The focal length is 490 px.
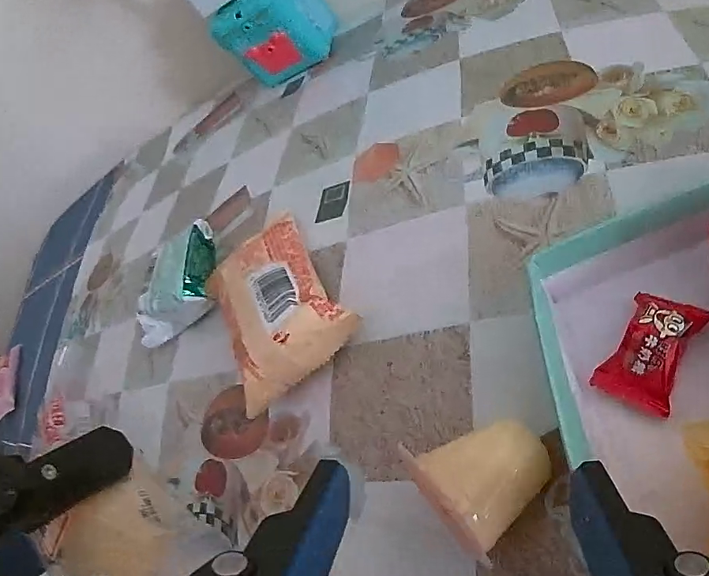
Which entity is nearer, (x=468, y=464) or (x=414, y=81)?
(x=468, y=464)

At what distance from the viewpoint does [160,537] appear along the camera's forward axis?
0.454ft

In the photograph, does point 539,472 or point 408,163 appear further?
point 408,163

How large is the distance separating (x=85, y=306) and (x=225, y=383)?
274 mm

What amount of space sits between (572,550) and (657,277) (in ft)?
0.332

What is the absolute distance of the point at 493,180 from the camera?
218 mm

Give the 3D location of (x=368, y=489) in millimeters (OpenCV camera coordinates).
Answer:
(4, 79, 181)

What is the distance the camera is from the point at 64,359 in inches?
16.67

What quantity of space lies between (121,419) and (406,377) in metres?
0.229

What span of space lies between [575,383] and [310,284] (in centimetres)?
12.6

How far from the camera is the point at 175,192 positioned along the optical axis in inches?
16.54

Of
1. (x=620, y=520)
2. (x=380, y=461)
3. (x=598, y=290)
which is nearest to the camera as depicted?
(x=620, y=520)

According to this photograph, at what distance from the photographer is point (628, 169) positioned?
0.180 metres

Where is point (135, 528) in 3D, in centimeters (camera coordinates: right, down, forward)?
(-7.6, 7.5, 13.5)

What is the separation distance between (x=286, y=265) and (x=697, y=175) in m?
0.191

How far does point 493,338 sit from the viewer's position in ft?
0.593

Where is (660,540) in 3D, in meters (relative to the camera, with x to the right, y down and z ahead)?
(0.055, 0.046, 0.067)

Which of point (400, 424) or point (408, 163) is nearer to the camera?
point (400, 424)

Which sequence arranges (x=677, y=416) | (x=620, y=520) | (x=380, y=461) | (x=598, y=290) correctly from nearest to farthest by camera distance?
(x=620, y=520), (x=677, y=416), (x=598, y=290), (x=380, y=461)

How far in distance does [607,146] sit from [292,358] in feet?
0.553

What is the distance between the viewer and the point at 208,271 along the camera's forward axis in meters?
0.304

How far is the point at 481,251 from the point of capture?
0.667 ft

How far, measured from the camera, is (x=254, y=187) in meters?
0.335
